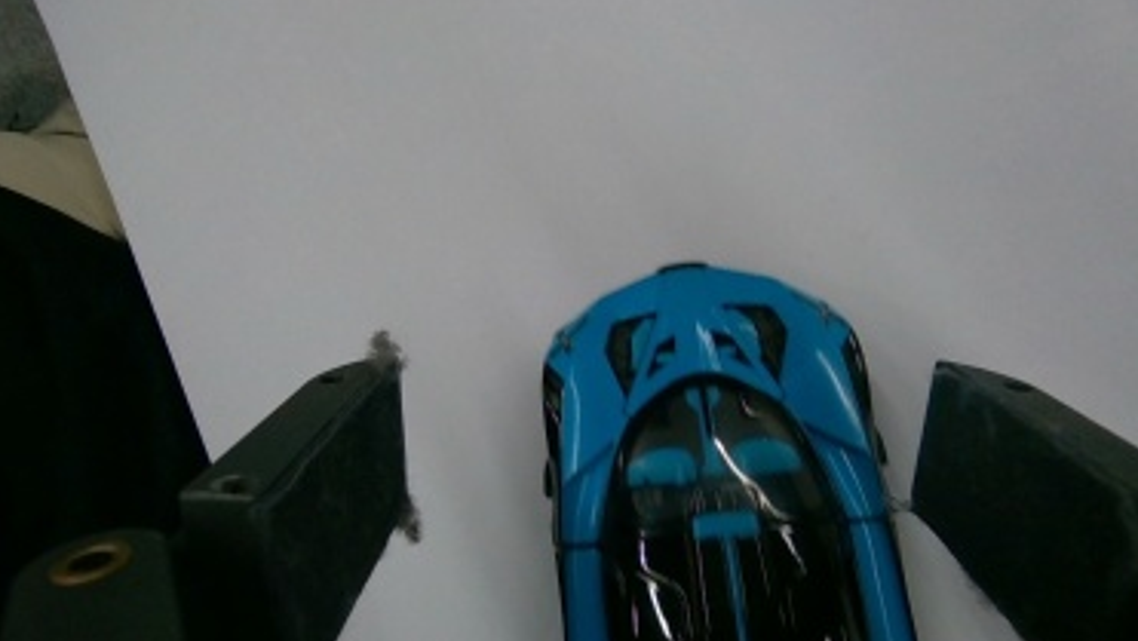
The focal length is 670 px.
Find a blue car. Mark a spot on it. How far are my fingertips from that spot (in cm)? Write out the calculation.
Where the fingertips would meet: pixel (646, 394), depth ≈ 11.2 cm
Blue car: pixel (731, 590), depth ≈ 11.9 cm
Forward = object depth - fingertip depth = 11.9 - 11.2 = 0.7 cm
Right of the fingertips ≈ 1.6 cm
Down from the fingertips ≈ 3.6 cm
Distance = √(forward² + right² + down²) = √(0.7² + 1.6² + 3.6²) = 4.0 cm
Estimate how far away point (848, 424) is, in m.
0.131
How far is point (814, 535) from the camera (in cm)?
12.3
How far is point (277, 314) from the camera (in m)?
0.179
